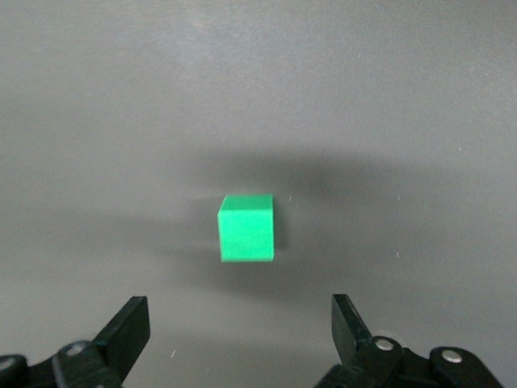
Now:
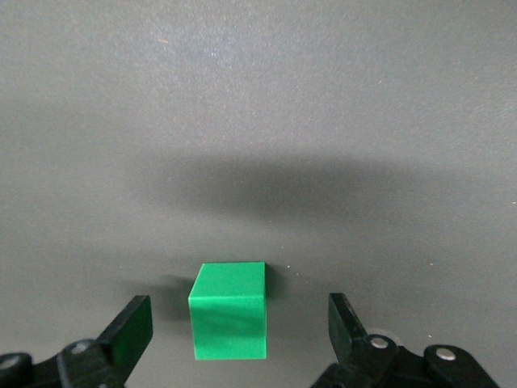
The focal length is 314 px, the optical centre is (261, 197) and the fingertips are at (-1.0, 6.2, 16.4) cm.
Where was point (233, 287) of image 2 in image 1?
[250, 206]
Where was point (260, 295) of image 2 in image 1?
[270, 211]
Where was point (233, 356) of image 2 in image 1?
[249, 256]
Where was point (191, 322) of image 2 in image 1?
[219, 230]
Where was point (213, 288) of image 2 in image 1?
[236, 206]
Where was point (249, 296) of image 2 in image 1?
[262, 210]
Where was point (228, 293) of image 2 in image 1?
[246, 208]
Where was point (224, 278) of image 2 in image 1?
[243, 202]
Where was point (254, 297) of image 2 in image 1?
[266, 212]
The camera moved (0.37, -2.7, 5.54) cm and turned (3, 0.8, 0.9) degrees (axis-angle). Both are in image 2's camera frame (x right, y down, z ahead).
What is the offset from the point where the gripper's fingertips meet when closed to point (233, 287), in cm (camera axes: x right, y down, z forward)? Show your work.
In image 1: (250, 206)
Lens distortion: small
Corrected for the turn = (250, 206) rotated by (-3, -0.8, -0.9) degrees = (246, 223)
Parallax in y = 223 - 287 = -64 px
Pixels from centre = 223 - 197 = 26 px
Depth = (focal length * move down - pixels from centre * move ahead) / parallax = (314 * (-2.7) - 26 * 5.54) / (-64) = (-847.8 - 144.04) / (-64) = -991.84 / (-64) = 15.5 cm
Right of the camera = (x - centre x) * depth / focal length = (233 - 261) * 15.5 / 314 = -1.4 cm
Down from the camera = (y - centre y) * depth / focal length = (287 - 197) * 15.5 / 314 = 4.4 cm
Offset = (right, down, depth) - fingertips = (-1.4, 4.4, 15.5) - (-1.0, 6.2, 16.4) = (-0.4, -1.8, -0.9) cm
Between the fingers? no
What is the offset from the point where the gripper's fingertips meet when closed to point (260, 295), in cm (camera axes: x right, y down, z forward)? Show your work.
In image 1: (270, 211)
Lens distortion: small
Corrected for the turn = (270, 211) rotated by (-3, -0.8, -0.9) degrees = (266, 227)
Parallax in y = 227 - 295 = -68 px
Pixels from centre = 227 - 197 = 30 px
Depth = (focal length * move down - pixels from centre * move ahead) / parallax = (314 * (-2.7) - 30 * 5.54) / (-68) = (-847.8 - 166.2) / (-68) = -1014 / (-68) = 14.9 cm
Right of the camera = (x - centre x) * depth / focal length = (260 - 261) * 14.9 / 314 = 0.0 cm
Down from the camera = (y - centre y) * depth / focal length = (295 - 197) * 14.9 / 314 = 4.7 cm
Offset = (right, down, depth) - fingertips = (0.0, 4.7, 14.9) - (-1.0, 6.2, 16.4) = (1.0, -1.5, -1.5) cm
Between the fingers? maybe
